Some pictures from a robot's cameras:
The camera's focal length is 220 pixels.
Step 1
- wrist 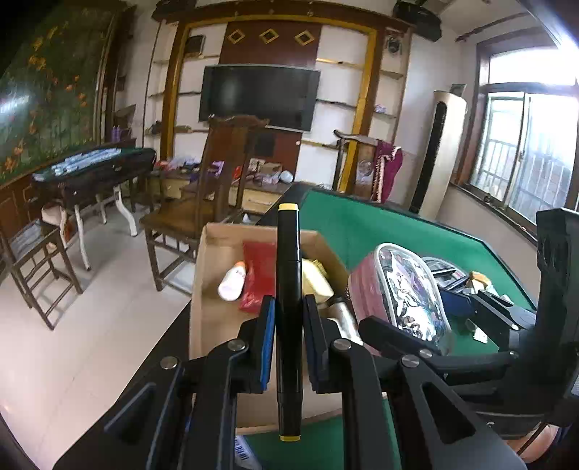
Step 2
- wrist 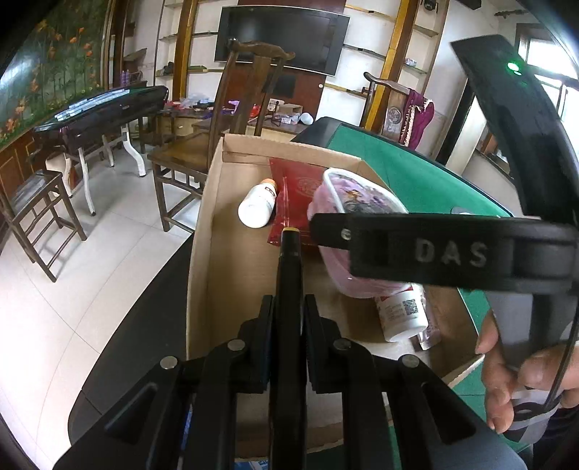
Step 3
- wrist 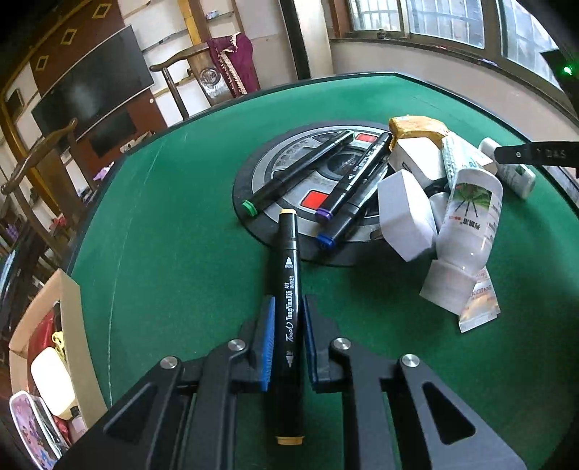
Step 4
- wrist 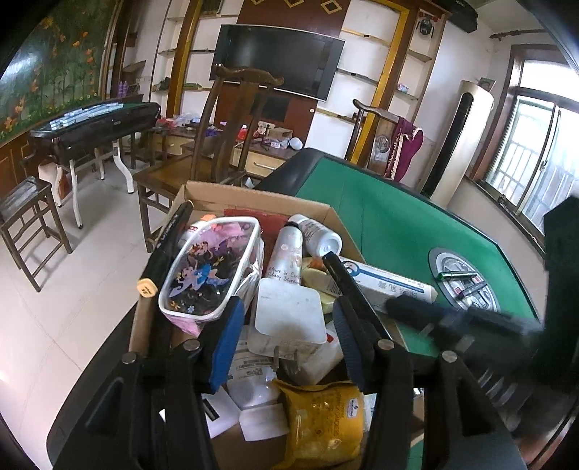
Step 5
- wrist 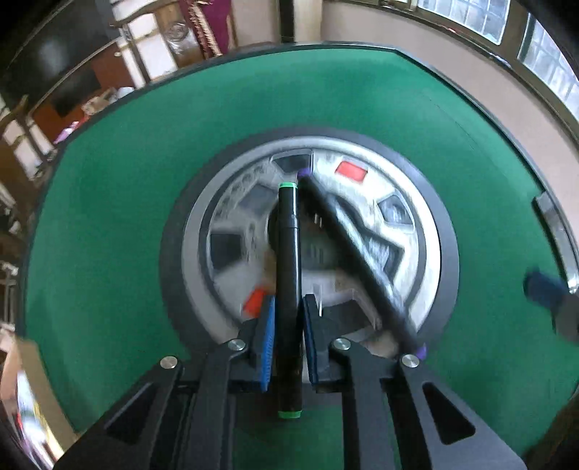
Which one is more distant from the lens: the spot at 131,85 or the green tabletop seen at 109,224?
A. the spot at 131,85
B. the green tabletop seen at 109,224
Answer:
A. the spot at 131,85
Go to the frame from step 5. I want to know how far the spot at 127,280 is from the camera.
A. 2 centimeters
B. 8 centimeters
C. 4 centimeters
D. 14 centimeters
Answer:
D. 14 centimeters
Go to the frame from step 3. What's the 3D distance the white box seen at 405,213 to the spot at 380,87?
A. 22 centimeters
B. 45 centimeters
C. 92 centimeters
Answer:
B. 45 centimeters
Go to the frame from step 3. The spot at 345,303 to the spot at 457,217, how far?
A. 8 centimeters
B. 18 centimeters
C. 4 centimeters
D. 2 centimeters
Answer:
A. 8 centimeters
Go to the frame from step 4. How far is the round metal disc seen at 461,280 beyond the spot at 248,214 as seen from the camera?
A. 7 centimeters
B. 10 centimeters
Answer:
A. 7 centimeters
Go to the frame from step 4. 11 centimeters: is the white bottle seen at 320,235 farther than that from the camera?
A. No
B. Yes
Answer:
B. Yes
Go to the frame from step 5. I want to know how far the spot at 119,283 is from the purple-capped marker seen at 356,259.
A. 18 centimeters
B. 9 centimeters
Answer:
A. 18 centimeters
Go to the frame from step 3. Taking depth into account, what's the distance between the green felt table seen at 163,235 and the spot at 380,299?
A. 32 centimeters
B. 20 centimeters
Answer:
B. 20 centimeters
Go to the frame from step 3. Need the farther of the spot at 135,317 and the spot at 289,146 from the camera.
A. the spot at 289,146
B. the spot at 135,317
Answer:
A. the spot at 289,146
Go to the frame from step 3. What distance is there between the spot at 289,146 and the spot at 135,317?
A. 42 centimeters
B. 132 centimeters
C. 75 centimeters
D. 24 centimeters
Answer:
D. 24 centimeters
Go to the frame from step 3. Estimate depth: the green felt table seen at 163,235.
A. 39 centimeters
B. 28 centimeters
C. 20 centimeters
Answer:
C. 20 centimeters
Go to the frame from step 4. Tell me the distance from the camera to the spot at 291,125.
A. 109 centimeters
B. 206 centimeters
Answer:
B. 206 centimeters
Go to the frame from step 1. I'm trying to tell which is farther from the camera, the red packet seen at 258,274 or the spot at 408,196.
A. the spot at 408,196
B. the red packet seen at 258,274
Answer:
A. the spot at 408,196
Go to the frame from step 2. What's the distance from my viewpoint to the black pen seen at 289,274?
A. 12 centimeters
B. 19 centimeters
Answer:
A. 12 centimeters
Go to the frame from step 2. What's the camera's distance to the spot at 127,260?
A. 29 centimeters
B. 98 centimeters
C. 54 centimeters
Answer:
B. 98 centimeters
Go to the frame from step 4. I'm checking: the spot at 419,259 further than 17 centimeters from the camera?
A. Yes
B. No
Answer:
A. Yes
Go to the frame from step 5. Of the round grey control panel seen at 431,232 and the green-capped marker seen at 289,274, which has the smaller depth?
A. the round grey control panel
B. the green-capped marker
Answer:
B. the green-capped marker
